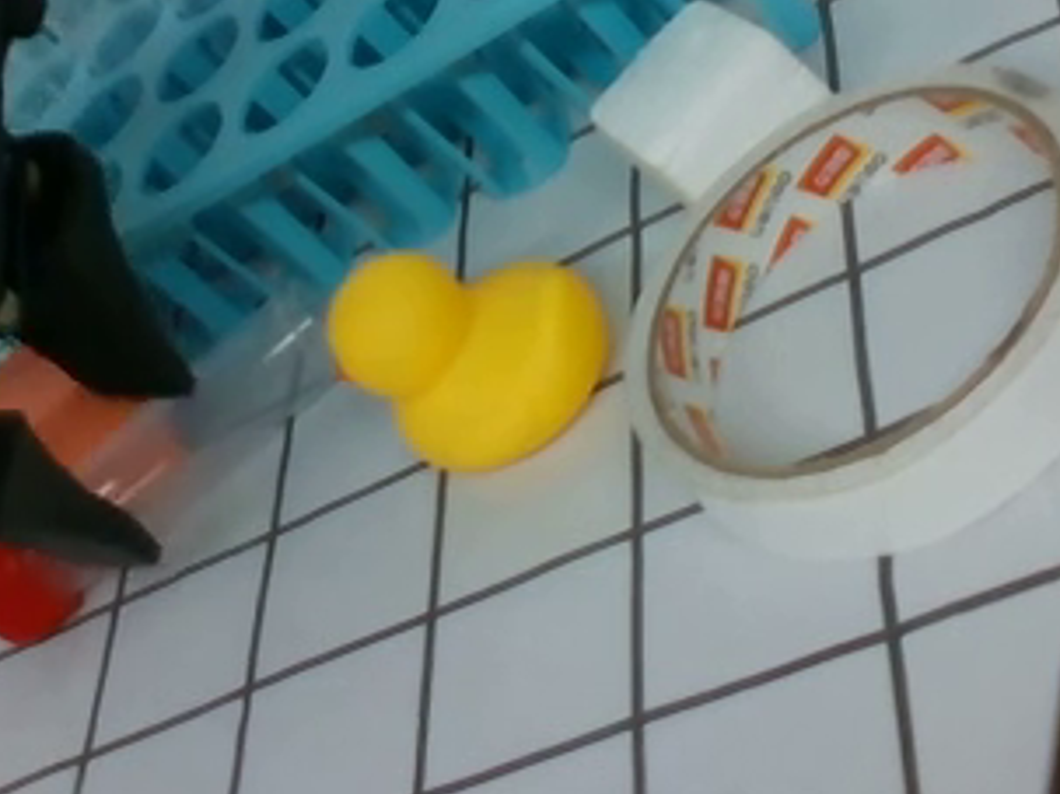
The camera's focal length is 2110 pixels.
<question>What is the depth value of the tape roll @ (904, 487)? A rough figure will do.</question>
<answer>Looks like 308 millimeters.</answer>
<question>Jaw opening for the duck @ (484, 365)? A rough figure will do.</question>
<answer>47 millimeters or so.</answer>
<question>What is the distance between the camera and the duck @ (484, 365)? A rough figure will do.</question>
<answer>368 millimeters or so.</answer>
